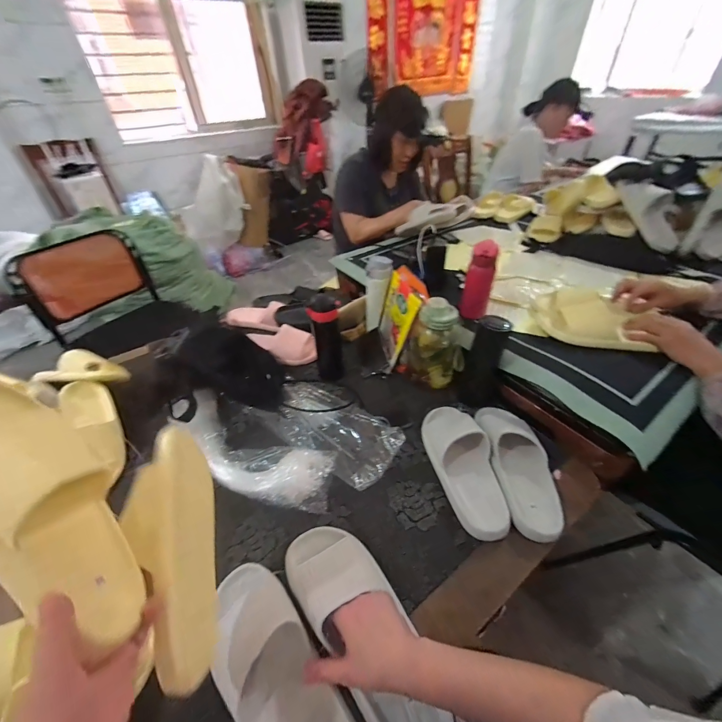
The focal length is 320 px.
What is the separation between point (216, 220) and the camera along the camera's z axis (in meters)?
2.325

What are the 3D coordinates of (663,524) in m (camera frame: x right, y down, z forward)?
(0.664, 0.359, 0.709)

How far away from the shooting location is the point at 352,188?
4.311 ft

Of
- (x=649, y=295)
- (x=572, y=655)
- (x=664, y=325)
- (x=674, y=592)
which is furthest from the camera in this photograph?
(x=674, y=592)

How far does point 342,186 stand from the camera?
1.314 m

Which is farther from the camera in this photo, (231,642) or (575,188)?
(575,188)

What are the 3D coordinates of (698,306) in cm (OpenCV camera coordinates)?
(76.3, -12.3, 73.0)

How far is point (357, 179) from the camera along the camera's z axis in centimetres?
129.2

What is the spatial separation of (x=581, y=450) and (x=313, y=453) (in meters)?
0.512

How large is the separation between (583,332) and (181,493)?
2.595 feet

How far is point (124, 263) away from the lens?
72.29 inches

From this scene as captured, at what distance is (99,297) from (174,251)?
51.5cm

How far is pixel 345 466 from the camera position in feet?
2.022

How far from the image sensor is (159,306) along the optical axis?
151.4 centimetres

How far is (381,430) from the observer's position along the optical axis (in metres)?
0.664

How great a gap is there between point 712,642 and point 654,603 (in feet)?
0.452

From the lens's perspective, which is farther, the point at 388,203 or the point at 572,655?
the point at 388,203

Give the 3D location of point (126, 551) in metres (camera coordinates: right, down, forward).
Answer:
(-0.226, 0.184, 0.313)

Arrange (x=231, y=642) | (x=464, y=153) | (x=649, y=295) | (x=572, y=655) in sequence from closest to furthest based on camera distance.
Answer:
1. (x=231, y=642)
2. (x=649, y=295)
3. (x=572, y=655)
4. (x=464, y=153)

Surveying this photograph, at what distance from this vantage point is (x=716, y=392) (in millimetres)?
593

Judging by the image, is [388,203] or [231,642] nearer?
[231,642]

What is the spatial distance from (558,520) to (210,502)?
53.4 cm

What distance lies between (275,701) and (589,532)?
1200 millimetres
